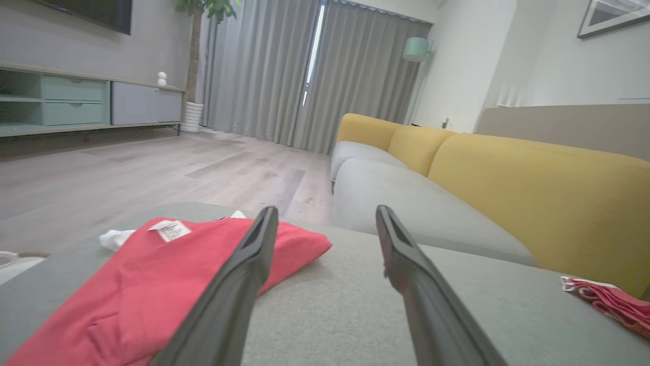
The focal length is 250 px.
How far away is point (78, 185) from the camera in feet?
3.880

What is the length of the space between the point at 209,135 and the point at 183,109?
0.505 metres

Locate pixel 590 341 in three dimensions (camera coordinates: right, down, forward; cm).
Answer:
(35.1, 19.4, 30.6)

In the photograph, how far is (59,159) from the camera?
4.624 ft

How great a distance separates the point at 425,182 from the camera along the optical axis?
51.66 inches

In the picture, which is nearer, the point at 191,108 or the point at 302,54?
the point at 191,108

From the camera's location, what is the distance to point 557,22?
155.5cm

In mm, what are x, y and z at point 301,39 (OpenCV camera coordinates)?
(-328, -2131, 3373)

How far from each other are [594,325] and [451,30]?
317.9cm

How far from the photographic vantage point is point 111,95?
68.09 inches

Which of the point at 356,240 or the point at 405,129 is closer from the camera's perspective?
the point at 356,240

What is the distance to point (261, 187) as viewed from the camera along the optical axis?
1.736 m

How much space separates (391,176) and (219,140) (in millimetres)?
2437

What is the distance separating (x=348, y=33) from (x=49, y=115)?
128.61 inches

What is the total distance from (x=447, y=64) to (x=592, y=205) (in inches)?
94.28

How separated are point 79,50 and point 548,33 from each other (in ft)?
11.091

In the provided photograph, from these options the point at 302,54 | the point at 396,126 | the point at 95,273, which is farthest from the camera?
the point at 302,54

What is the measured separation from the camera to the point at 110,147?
6.021ft

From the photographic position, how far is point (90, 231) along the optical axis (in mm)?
888

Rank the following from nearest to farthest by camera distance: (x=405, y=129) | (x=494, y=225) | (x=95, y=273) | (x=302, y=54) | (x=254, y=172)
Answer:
(x=95, y=273) → (x=494, y=225) → (x=254, y=172) → (x=405, y=129) → (x=302, y=54)

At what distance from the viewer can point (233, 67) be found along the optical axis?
11.394 feet

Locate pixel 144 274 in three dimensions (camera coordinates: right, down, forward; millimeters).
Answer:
(-185, 81, 250)

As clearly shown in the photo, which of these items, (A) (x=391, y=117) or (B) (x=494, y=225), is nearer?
(B) (x=494, y=225)
